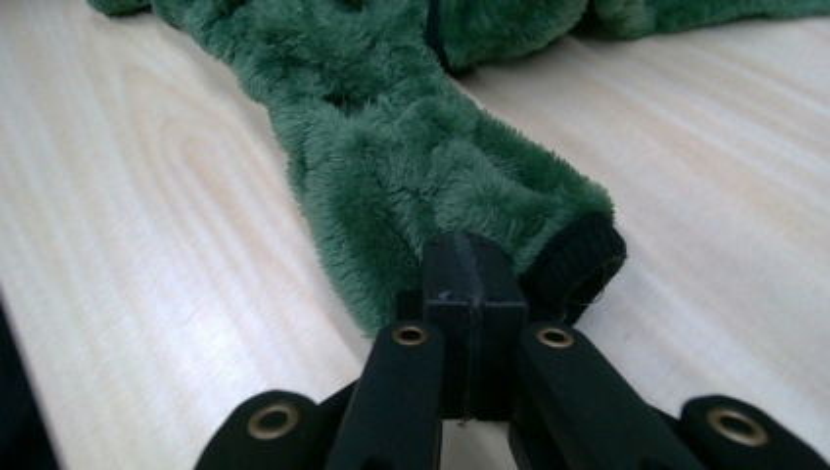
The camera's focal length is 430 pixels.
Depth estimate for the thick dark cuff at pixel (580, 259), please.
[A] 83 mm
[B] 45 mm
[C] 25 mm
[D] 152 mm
A
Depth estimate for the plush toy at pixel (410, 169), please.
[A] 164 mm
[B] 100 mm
B
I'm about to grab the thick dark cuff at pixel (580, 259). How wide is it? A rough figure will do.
14 mm
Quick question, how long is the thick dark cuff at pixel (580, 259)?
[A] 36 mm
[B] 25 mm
B
